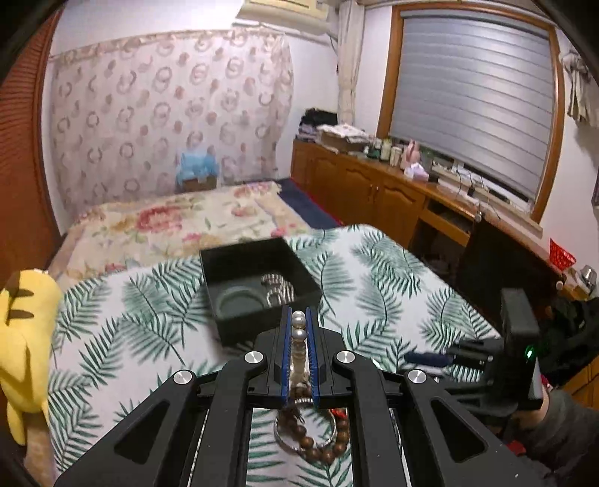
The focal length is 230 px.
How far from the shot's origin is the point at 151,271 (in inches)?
12.69

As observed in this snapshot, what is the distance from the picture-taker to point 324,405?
2.56 inches

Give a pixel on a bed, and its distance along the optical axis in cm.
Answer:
[179, 226], 98.1 cm

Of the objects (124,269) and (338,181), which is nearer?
(124,269)

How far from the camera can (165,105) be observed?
4.485 ft

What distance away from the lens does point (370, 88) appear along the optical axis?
166.0cm

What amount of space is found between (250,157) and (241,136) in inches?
8.93

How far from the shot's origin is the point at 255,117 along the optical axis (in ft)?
5.98

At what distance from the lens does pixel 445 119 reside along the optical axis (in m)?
1.25

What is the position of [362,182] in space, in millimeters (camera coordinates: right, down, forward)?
(458, -527, 1575)

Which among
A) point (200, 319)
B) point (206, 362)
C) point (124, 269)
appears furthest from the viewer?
point (124, 269)

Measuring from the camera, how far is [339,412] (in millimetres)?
189

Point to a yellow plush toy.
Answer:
(22, 337)

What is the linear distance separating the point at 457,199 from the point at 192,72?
7.258 ft

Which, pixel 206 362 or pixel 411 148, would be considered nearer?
pixel 206 362

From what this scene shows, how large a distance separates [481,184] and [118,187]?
2838 millimetres

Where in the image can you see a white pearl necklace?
(298, 325)

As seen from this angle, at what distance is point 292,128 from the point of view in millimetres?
2098

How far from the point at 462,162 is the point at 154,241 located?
1.97 metres

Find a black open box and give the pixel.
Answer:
[258, 284]

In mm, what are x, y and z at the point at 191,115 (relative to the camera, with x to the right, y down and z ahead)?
(-928, -1198, 1548)
